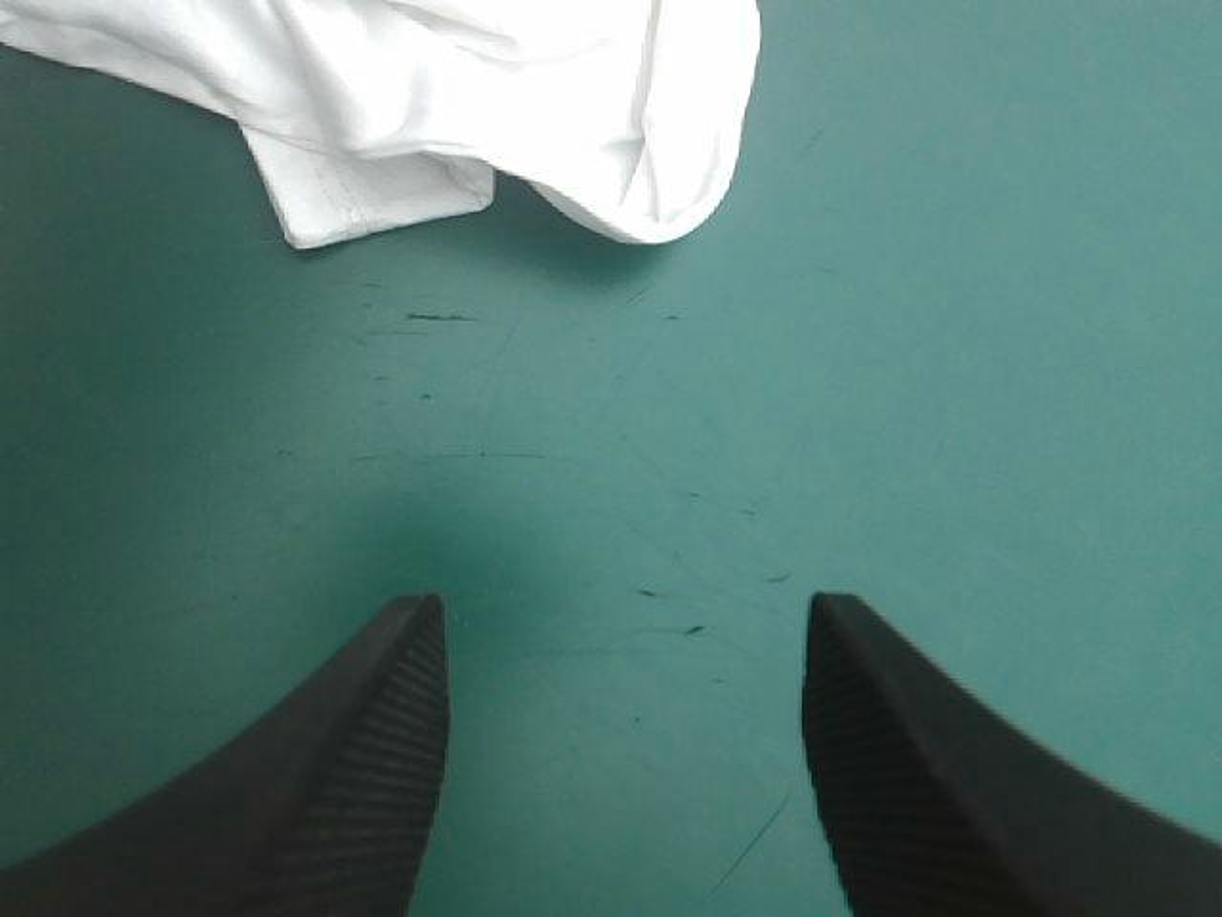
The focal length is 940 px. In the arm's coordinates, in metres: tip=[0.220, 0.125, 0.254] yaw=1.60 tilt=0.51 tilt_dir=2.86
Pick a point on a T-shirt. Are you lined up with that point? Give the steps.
T-shirt: pixel (476, 94)
Spot straight below the gripper: (513, 584)
Offset right in the picture: about -0.017 m
Offset up in the picture: about 0.157 m
Picture right, in the arm's axes = (cos(yaw), sin(yaw)) = (cos(1.60), sin(1.60)) = (-0.029, 1.000)
Picture up, in the arm's axes = (-sin(yaw), cos(yaw)) = (-1.000, -0.029)
Move = offset right * picture right + offset up * picture up = -0.017 * (-0.029, 1.000) + 0.157 * (-1.000, -0.029) = (-0.157, -0.022) m
Goal = tip + move = (0.220, 0.125) + (-0.157, -0.022) = (0.063, 0.103) m
Distance to move = sqrt((-0.157)^2 + (-0.022)^2) = 0.159 m
Lined up (within 0.02 m)? 0.159 >= 0.02, so no
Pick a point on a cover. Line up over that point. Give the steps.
Cover: pixel (554, 106)
Spot straight below the gripper: (513, 584)
Offset right in the picture: about 0.009 m
Offset up in the picture: about 0.156 m
Picture right, in the arm's axes = (cos(yaw), sin(yaw)) = (cos(1.60), sin(1.60)) = (-0.029, 1.000)
Picture up, in the arm's axes = (-sin(yaw), cos(yaw)) = (-1.000, -0.029)
Move = offset right * picture right + offset up * picture up = 0.009 * (-0.029, 1.000) + 0.156 * (-1.000, -0.029) = (-0.156, 0.004) m
Goal = tip + move = (0.220, 0.125) + (-0.156, 0.004) = (0.064, 0.129) m
Distance to move = sqrt((-0.156)^2 + 0.004^2) = 0.156 m
Lined up already (within 0.02 m)? 0.156 >= 0.02, so no
